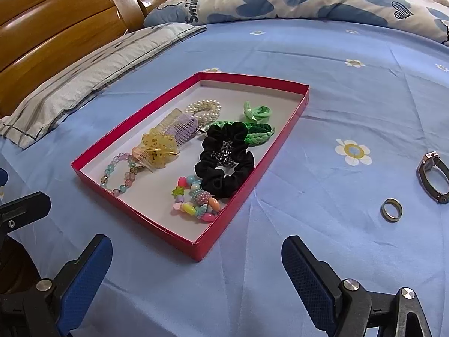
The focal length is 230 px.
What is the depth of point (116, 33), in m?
0.917
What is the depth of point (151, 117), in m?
0.355
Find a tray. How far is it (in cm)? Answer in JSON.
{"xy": [147, 202], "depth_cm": 23.5}
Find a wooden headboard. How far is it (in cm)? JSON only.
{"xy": [28, 48], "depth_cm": 63.8}
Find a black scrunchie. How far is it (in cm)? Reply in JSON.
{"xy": [220, 185], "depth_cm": 20.7}
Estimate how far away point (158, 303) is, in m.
0.155
